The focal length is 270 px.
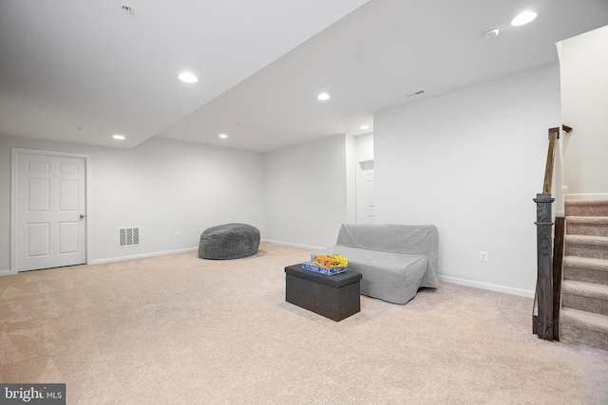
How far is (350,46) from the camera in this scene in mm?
2459

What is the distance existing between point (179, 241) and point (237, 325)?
14.0ft

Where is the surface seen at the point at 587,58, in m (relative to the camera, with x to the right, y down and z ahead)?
(3.79, -1.93, 3.61)

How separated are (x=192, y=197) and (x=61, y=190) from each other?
2.26 m

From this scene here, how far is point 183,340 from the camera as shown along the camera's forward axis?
2164 mm

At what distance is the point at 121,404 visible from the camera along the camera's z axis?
4.84 feet

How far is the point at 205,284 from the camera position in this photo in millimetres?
3684

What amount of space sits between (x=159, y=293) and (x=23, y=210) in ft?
10.7

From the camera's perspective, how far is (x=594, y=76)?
3.56m

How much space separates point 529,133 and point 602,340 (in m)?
2.09

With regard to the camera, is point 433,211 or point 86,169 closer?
point 433,211

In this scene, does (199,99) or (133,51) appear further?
(199,99)

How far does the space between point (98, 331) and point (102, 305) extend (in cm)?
71

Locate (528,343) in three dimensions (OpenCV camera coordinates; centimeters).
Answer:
(170, 107, 204)

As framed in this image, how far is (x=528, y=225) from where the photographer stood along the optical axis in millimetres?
2990

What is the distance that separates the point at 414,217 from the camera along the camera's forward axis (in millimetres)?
3873

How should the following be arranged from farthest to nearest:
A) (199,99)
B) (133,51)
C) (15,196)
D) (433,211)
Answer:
(15,196), (433,211), (199,99), (133,51)

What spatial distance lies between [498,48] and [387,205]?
2.27 metres

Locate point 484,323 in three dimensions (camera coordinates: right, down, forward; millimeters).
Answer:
(1594, 1071, 2383)

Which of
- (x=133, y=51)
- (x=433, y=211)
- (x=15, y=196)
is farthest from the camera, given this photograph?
(x=15, y=196)

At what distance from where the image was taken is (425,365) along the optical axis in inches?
70.8

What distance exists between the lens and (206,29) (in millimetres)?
1749

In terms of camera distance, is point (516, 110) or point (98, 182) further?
point (98, 182)
